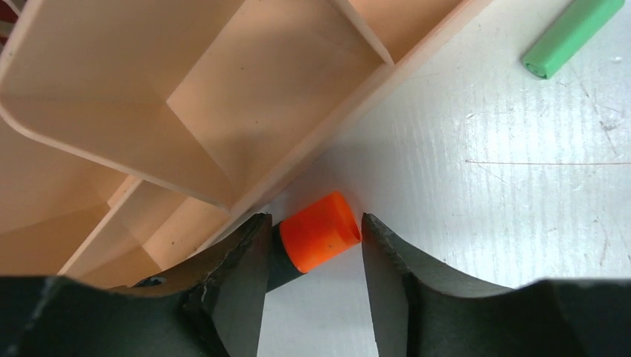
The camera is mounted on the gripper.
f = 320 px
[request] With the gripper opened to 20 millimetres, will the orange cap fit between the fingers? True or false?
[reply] false
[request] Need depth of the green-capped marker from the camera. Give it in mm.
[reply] 112 millimetres
